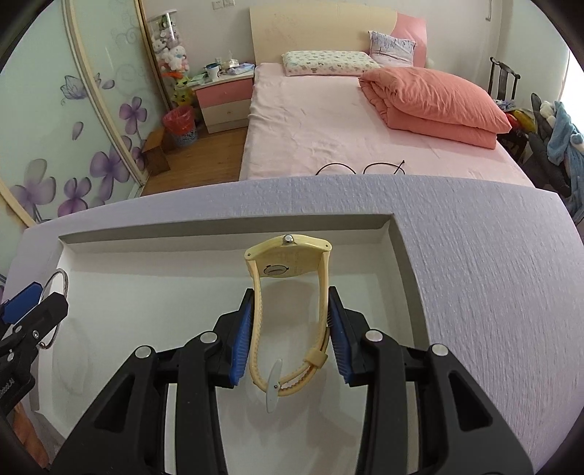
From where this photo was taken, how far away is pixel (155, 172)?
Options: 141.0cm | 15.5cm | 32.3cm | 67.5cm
141.0cm
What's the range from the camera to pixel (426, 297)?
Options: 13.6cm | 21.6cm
13.6cm
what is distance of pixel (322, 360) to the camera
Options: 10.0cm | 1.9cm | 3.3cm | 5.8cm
10.0cm
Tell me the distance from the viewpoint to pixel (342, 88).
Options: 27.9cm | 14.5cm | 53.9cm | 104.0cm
104.0cm
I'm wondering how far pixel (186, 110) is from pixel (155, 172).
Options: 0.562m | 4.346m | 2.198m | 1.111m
0.562m
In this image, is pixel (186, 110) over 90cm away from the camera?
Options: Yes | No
Yes
